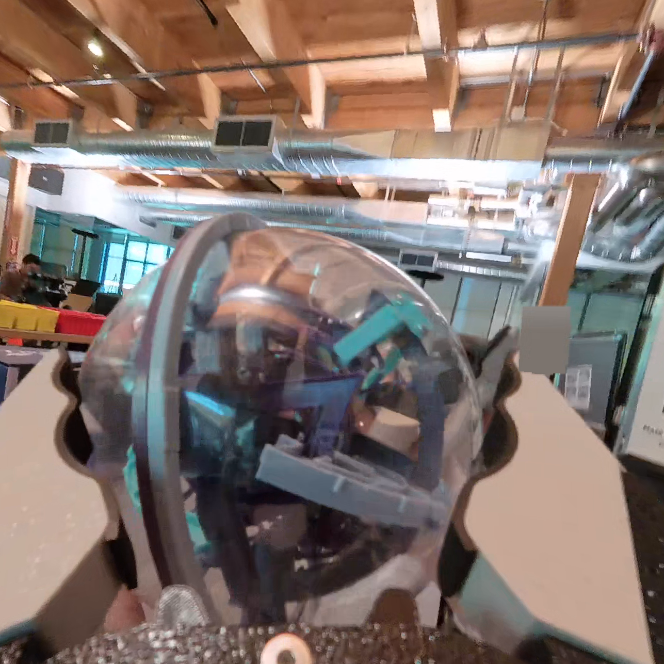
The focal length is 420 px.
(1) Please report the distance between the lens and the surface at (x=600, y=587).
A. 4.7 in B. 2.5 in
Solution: B
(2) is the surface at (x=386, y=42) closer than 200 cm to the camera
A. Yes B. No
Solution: B
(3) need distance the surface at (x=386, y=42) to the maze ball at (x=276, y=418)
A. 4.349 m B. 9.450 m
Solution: A
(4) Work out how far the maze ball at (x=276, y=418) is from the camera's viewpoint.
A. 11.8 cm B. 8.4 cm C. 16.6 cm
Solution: A
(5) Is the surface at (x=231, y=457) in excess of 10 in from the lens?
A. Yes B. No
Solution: B
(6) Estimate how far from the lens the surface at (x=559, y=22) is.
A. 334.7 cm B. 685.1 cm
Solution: A
